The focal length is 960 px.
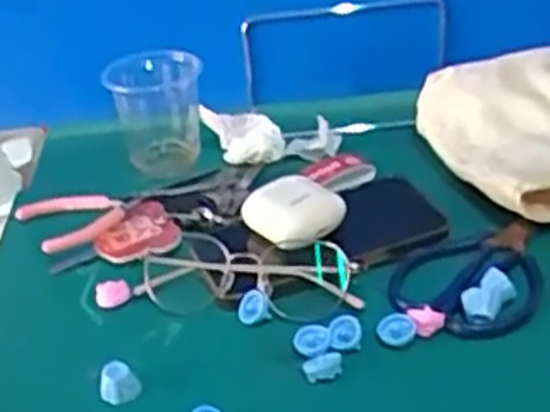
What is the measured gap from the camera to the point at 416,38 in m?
0.738

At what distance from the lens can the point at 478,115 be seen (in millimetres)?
610

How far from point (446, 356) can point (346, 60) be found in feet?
1.137

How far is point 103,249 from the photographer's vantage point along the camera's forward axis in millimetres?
586

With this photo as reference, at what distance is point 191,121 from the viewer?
0.679 m

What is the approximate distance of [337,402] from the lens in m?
0.462

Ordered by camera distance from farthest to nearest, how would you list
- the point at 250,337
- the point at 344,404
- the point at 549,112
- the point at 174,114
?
1. the point at 174,114
2. the point at 549,112
3. the point at 250,337
4. the point at 344,404

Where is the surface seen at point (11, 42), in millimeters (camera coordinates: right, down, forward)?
(-190, -118, 697)

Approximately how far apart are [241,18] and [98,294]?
0.256m

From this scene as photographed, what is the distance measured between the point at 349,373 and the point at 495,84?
228mm

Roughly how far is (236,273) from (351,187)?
0.116 meters

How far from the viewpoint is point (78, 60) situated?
698 mm

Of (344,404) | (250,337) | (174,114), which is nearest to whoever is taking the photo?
(344,404)

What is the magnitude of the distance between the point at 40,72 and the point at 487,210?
13.34 inches

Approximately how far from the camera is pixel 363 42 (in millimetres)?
752

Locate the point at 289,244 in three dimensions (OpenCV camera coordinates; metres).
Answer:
(0.008, 0.022, 0.550)

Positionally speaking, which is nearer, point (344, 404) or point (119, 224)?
point (344, 404)

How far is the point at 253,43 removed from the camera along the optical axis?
0.734m

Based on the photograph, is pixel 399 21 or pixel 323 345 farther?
pixel 399 21

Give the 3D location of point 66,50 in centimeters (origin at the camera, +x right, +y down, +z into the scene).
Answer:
(-15.0, -11.1, 69.7)

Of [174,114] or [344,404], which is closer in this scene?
[344,404]

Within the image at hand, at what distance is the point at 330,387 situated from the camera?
0.471 metres

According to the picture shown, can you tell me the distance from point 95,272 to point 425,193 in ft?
0.681
